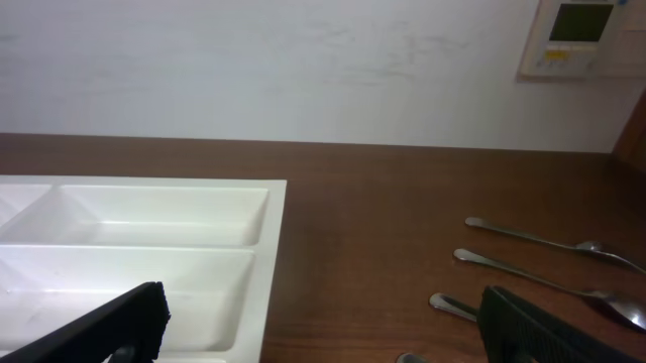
If the frame were rotated by one half-turn, where would the slim metal handle at (x=462, y=255) sit relative to the spoon at (x=620, y=304), right or left? Right.
Sweeping the spoon at (x=620, y=304) away from the slim metal handle at (x=462, y=255) means moving it which way in the image, right or left? Right.
For the utensil at (x=590, y=247) to be kept by the crop, which half of the frame should be trimmed off, left or right? Left.
If you slide a sheet of paper up over the printed photo from its bottom edge, which of the spoon at (x=620, y=304) or the utensil at (x=590, y=247) gets hidden first? The spoon.
